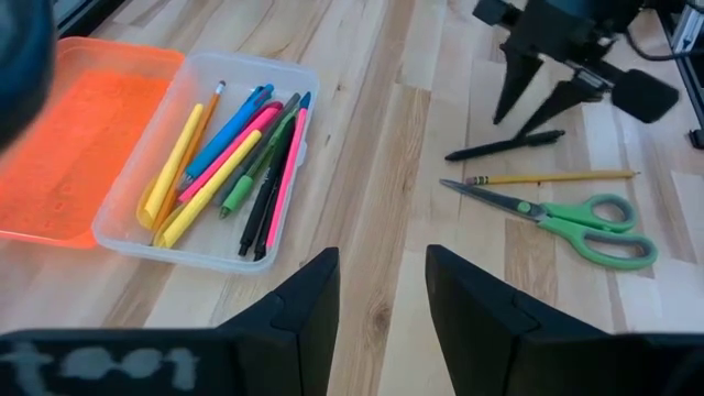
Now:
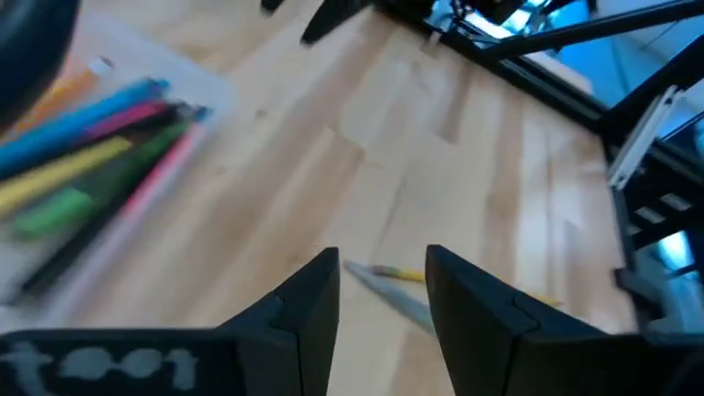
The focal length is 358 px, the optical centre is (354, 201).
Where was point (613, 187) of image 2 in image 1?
[680, 55]
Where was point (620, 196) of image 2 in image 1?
[688, 60]
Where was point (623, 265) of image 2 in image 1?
[700, 126]
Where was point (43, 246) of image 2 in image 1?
[241, 216]
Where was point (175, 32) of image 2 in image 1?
[253, 43]
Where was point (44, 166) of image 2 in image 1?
[222, 165]
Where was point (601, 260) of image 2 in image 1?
[676, 127]
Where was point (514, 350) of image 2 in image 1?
on the gripper
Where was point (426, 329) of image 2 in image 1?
[521, 216]
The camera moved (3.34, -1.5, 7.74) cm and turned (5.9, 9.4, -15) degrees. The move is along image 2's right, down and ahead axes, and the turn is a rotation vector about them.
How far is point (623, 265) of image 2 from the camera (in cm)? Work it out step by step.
Same point in image 1: (700, 126)
Lens distortion: small
Corrected for the turn = (700, 126) rotated by (-5.9, -9.4, 15) degrees = (603, 243)
Disparity in y = 243 - 265 = -22 px
Pixels from centre = 243 - 201 = 42 px
Depth = (focal length * move down - pixels from centre * move ahead) / disparity = (358 * (-1.5) - 42 * 7.74) / (-22) = (-537 - 325.08) / (-22) = -862.08 / (-22) = 39.2 cm
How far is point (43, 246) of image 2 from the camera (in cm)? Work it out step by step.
Same point in image 1: (241, 216)
Lens distortion: small
Corrected for the turn = (241, 216) rotated by (-5.9, -9.4, 15) degrees = (167, 215)
Disparity in x = 167 - 43 = 124 px
Pixels from centre = 167 - 354 = -187 px
Depth = (focal length * move right - pixels from centre * move ahead) / disparity = (358 * 3.34 - (-187) * 7.74) / 124 = (1195.72 - (-1447.38)) / 124 = 2643.1 / 124 = 21.3 cm
